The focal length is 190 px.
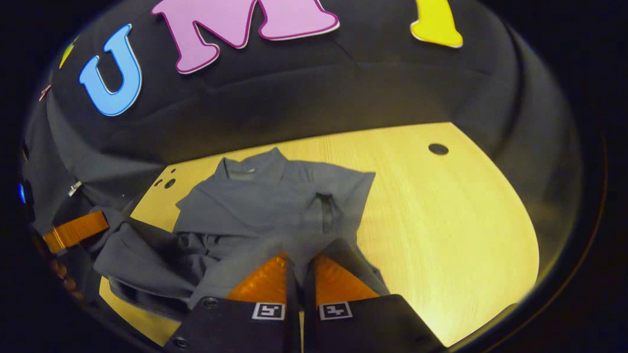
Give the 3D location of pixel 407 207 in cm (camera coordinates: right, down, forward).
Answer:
(17.4, 6.5, 31.5)

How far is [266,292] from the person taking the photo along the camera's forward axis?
8.0cm

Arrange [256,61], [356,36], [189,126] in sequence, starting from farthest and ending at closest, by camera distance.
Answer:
[189,126] > [256,61] > [356,36]

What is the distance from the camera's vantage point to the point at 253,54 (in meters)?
0.291

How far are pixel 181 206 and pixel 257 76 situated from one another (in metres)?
0.368

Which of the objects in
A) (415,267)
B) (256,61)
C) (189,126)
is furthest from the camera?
(189,126)

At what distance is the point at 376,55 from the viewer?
0.304 metres

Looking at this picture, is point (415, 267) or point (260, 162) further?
point (260, 162)

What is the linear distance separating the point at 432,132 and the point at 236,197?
1.816ft

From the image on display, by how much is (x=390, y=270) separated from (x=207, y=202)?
36.6 centimetres

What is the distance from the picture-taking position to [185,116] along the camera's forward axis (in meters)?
0.404

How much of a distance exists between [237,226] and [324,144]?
0.338 m

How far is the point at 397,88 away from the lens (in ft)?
1.242

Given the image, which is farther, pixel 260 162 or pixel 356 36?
pixel 260 162

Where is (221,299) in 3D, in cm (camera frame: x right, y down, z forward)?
(-4.2, 6.7, 6.2)

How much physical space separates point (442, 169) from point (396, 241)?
231mm

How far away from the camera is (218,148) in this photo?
0.548 m

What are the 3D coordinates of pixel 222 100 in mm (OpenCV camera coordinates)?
(-221, -211, 385)

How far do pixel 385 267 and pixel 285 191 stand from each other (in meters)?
0.254

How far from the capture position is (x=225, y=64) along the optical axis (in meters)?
0.300

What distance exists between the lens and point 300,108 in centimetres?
43.3

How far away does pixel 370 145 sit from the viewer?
475 mm

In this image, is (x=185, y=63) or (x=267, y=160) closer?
(x=185, y=63)
